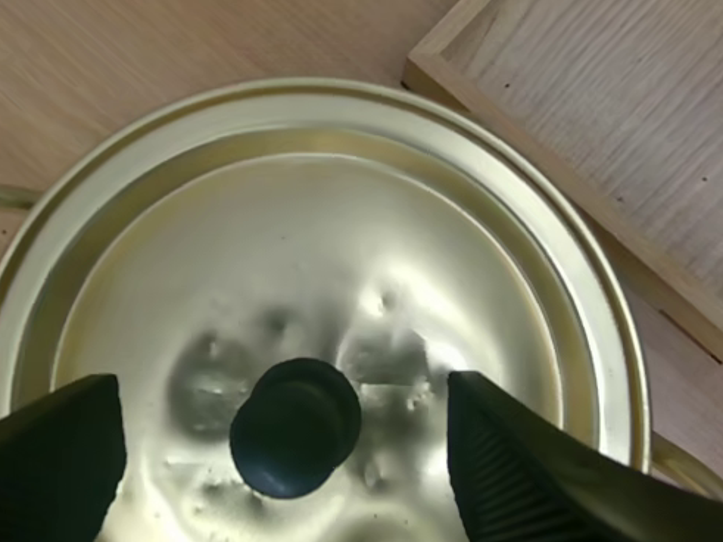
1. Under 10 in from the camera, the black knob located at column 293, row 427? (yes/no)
yes
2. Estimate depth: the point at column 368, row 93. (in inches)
5.7
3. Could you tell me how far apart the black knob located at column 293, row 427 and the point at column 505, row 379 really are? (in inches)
2.3
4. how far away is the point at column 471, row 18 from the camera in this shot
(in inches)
7.7
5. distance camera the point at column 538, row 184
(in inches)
5.7
